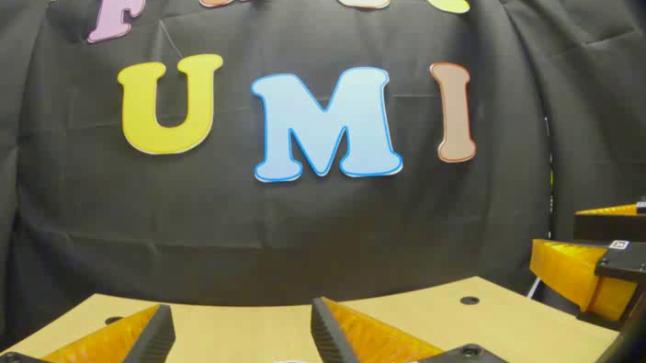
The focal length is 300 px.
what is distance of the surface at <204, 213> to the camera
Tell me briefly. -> It's about 63.9 centimetres away.
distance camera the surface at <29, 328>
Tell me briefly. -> It's roughly 48.6 centimetres from the lens.
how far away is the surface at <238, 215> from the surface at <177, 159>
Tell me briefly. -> Close to 21.0 centimetres.
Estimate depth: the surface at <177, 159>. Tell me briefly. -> It's roughly 62.5 centimetres from the lens.
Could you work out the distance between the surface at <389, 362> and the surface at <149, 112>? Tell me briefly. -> About 72.9 centimetres apart.
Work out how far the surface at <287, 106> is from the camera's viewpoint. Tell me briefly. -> Looks like 65.5 centimetres.
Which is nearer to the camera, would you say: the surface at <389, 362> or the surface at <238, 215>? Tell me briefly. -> The surface at <389, 362> is the nearer one.
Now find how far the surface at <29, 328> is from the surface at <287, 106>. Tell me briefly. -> The distance is about 117.6 centimetres.
